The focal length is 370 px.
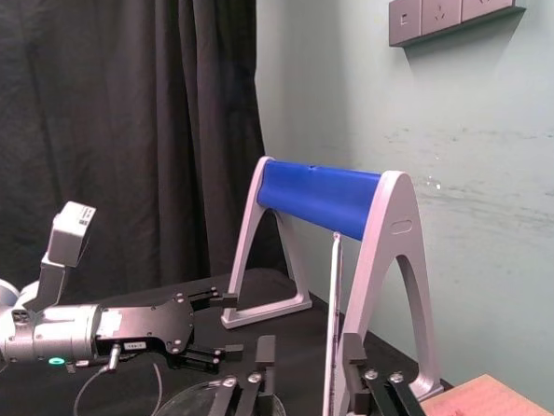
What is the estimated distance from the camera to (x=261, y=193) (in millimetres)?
568

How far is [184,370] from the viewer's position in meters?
0.496

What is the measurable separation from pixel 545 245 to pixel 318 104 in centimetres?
70.1

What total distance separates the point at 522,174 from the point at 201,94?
72.7 cm

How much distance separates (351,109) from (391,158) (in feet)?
0.624

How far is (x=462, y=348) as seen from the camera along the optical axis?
731 millimetres

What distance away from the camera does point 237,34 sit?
3.352 ft

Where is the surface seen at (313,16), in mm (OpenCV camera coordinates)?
(105, -543, 1048)

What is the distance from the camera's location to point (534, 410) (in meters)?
0.326

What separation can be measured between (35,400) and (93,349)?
172 millimetres

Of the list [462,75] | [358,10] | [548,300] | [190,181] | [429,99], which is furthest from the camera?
[190,181]

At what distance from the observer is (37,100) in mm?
1108

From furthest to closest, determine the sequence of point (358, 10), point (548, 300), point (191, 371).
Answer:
point (358, 10) > point (548, 300) > point (191, 371)

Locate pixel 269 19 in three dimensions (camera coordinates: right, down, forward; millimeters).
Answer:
(-26, -645, 1269)

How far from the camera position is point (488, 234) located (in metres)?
0.650

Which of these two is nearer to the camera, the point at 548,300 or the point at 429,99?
the point at 548,300

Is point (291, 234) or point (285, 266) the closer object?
point (291, 234)

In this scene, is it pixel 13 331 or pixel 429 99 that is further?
pixel 429 99

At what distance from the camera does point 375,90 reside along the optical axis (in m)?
0.867

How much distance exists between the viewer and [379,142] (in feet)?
2.880

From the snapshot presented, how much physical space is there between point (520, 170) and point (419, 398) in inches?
16.20

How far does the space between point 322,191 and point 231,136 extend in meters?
0.643

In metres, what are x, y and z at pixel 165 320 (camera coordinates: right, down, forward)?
(-0.118, 0.120, 0.390)
